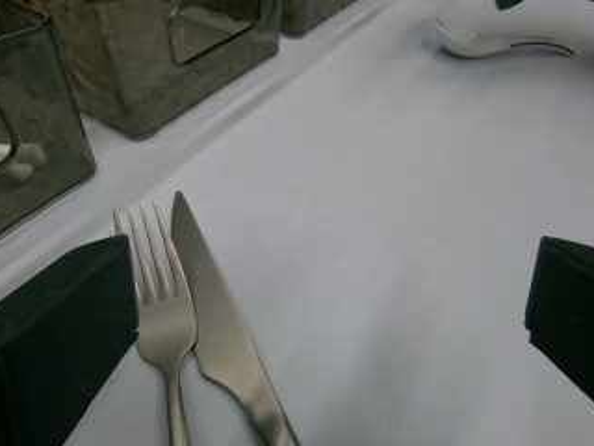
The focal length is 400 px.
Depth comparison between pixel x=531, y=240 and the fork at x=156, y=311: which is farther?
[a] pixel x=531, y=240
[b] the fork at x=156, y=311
a

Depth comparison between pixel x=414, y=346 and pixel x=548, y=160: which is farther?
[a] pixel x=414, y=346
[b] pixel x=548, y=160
b

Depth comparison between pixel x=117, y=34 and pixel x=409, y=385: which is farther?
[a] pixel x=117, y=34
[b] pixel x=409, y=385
a

